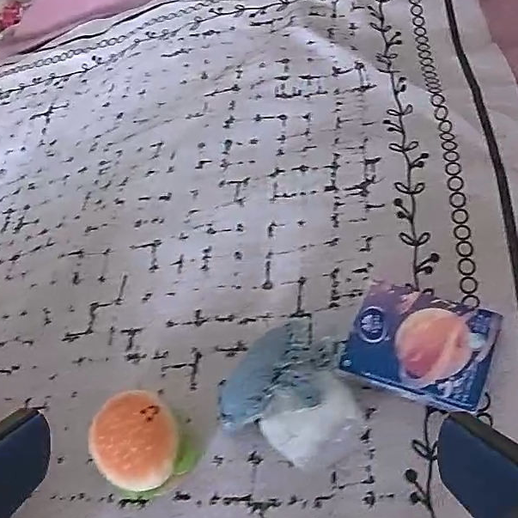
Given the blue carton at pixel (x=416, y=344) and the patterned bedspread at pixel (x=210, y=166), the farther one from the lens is the patterned bedspread.
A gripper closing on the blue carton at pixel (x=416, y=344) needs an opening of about 2.7 in.
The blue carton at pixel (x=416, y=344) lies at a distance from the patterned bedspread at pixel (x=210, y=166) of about 8.6 in.
